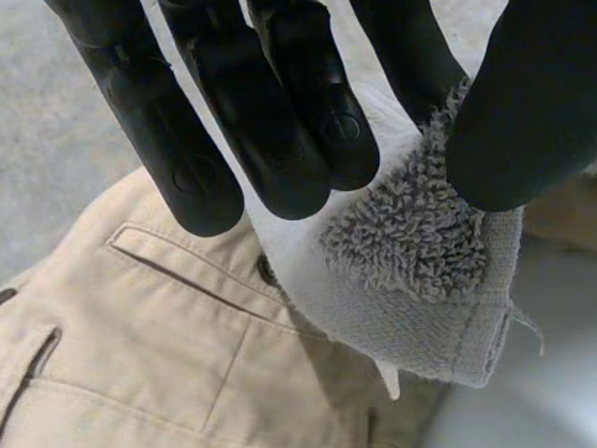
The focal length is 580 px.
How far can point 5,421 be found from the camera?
0.194m

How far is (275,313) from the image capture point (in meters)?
0.259

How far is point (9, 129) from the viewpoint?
2.030 feet

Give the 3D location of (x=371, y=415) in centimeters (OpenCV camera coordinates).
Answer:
(2.6, 6.9, 20.4)

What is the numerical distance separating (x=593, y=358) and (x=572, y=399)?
0.056 ft

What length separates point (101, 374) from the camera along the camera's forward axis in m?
0.208

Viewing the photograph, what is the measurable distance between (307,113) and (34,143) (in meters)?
0.570

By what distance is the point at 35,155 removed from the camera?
0.628 metres

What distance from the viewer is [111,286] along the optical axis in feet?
0.775

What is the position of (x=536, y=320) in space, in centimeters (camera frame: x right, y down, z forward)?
(9.2, 3.7, 21.2)

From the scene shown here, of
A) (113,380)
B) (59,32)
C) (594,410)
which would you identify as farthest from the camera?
(59,32)

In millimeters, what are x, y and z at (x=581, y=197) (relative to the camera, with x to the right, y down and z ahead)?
(108, -10, 208)

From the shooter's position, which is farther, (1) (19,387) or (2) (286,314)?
(2) (286,314)

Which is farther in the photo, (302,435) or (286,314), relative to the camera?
(286,314)

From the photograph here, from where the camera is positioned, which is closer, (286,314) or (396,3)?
(396,3)

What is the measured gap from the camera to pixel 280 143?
0.393 feet

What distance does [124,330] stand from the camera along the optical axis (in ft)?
0.734

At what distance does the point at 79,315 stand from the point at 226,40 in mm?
142

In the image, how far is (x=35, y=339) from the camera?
21.2 cm

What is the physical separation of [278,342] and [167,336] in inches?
1.82

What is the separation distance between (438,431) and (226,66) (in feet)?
0.482

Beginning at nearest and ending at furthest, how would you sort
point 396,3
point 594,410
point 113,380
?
point 396,3, point 594,410, point 113,380

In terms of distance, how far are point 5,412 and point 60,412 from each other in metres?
0.017
